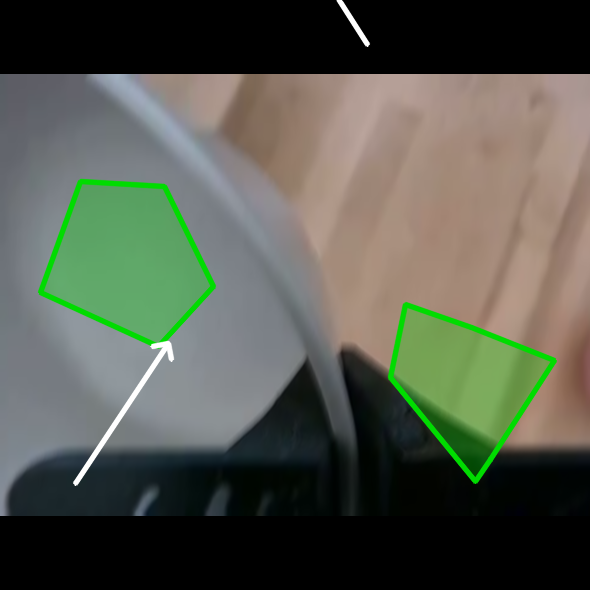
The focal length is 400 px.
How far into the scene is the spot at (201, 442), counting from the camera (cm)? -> 15.7 cm
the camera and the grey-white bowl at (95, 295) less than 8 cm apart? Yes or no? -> no
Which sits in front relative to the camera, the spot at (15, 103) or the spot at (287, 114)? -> the spot at (15, 103)
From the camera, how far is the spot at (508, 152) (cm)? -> 45.0 cm
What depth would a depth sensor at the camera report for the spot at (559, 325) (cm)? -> 41.6 cm
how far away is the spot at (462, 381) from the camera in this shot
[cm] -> 41.3 cm
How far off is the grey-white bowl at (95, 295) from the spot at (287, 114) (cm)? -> 38.9 cm
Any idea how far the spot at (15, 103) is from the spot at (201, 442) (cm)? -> 12.9 cm
